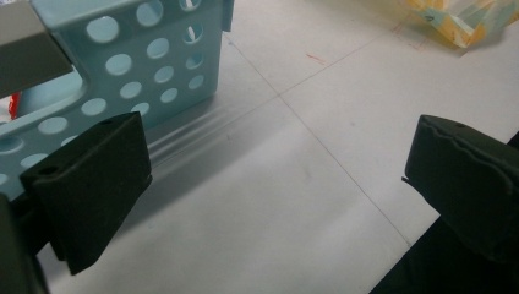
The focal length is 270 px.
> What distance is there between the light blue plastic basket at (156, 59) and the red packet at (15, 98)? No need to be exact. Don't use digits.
eighty-one millimetres
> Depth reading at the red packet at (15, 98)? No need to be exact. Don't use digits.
one hundred twenty-six millimetres
